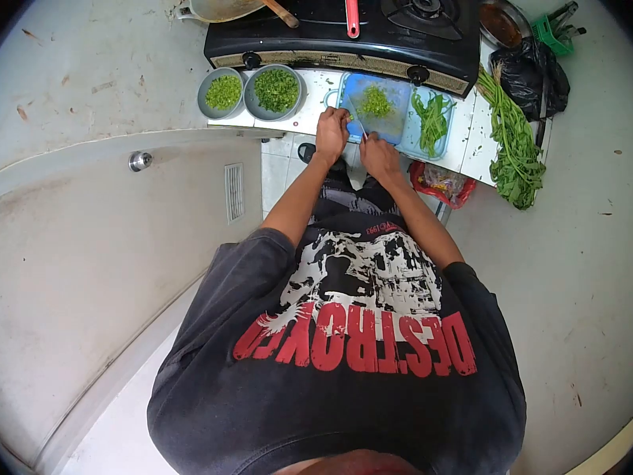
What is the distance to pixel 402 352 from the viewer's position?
21.7 centimetres

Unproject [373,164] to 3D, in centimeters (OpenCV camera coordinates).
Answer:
(12.9, -16.7, 52.5)

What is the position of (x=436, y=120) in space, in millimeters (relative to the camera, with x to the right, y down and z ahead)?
(308, -306, 523)

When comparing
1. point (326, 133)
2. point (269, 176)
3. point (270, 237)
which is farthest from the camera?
point (269, 176)

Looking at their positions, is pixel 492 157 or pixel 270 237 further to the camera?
pixel 492 157

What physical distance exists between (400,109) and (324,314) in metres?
0.53

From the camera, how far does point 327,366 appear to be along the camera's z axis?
0.665 feet

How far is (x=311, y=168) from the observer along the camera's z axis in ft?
1.55

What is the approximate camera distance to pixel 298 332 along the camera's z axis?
0.23 m

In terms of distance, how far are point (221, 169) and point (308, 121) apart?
0.66 meters

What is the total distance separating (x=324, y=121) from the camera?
20.27 inches

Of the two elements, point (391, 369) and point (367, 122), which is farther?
point (367, 122)

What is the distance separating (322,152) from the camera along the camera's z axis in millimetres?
513

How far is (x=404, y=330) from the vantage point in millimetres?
247

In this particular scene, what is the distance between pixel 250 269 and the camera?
12.43 inches

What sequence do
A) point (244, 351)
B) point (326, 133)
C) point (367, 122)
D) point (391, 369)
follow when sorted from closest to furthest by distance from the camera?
point (391, 369), point (244, 351), point (326, 133), point (367, 122)

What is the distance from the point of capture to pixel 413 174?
1.11 m

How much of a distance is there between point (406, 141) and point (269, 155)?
1.13 metres

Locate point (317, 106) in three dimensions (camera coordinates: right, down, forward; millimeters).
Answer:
(3, -357, 595)

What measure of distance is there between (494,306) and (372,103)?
524 mm

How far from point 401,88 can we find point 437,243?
1.347 feet

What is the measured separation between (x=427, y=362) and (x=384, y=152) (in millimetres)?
451

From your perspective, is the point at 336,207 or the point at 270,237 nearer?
the point at 270,237
